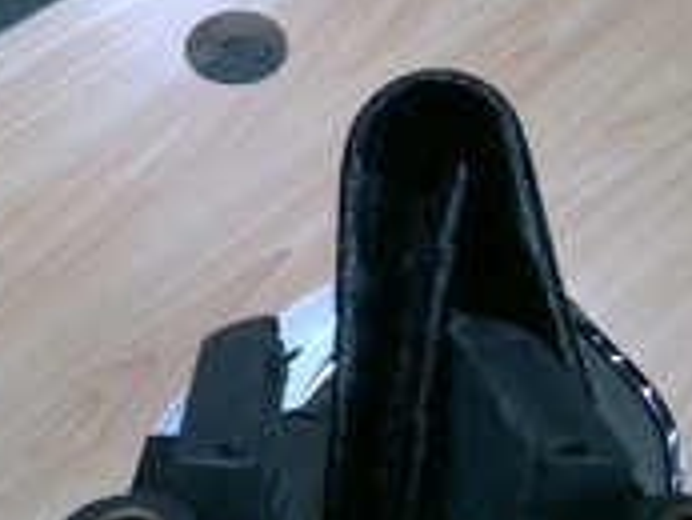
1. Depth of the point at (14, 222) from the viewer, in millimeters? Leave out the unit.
363
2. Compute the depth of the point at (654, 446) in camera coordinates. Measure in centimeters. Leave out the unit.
23.5
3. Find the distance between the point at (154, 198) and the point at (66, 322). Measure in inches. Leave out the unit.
2.7
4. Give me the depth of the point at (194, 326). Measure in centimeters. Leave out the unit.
34.1
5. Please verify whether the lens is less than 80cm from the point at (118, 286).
yes
